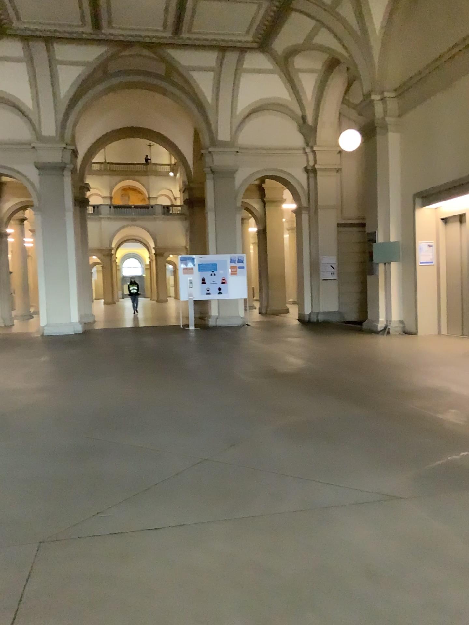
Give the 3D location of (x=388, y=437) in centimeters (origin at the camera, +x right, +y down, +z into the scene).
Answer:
(101, 86, 340)

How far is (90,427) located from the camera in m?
3.85

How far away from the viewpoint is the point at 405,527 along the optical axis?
2143mm

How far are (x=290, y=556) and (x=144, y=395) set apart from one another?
3.07 meters

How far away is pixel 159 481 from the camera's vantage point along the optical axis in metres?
2.75

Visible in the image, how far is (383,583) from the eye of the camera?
1.76 meters

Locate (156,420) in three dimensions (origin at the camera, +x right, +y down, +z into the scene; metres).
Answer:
(-0.59, 0.88, 4.00)

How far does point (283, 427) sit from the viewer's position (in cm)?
372

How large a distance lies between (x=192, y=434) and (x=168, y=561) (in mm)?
1663

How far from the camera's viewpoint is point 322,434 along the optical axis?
3514 millimetres

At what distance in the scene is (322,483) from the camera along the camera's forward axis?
2.65m

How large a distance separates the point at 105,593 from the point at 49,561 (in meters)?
0.34

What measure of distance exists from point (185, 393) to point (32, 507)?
247 centimetres

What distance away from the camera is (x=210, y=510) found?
2.37 meters

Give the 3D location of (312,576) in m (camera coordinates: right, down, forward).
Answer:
(0.28, 0.94, 1.81)

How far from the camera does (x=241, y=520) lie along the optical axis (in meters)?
2.26
